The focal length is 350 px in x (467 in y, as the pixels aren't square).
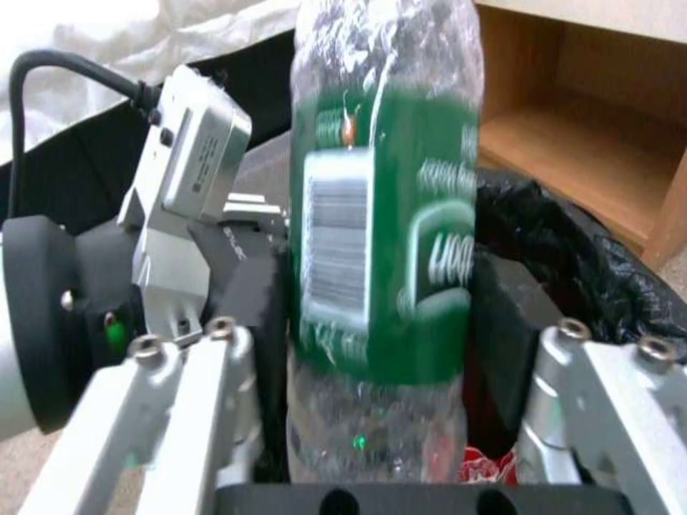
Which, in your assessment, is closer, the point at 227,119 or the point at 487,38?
the point at 227,119

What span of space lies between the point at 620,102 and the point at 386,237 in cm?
93.7

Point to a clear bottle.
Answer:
[386, 237]

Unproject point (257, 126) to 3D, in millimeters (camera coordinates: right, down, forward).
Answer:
(-162, -184, 648)

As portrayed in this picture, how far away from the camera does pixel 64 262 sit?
0.496 ft

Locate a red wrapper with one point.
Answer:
(489, 466)

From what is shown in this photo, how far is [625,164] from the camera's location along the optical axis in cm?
63.6

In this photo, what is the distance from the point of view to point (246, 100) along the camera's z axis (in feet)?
2.028

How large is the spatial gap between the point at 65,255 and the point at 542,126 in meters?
0.852

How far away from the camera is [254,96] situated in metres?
0.621

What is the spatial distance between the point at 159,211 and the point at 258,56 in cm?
50.3

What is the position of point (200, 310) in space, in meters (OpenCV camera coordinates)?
(-0.072, 0.019, 0.173)

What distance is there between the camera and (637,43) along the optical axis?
2.321ft

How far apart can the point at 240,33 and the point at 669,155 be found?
0.759 meters

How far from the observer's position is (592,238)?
189 mm

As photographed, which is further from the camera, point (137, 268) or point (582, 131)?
point (582, 131)

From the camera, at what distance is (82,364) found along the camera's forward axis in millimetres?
153

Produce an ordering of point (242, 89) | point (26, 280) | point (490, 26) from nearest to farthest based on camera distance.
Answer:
point (26, 280) < point (242, 89) < point (490, 26)

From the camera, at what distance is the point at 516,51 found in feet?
2.558
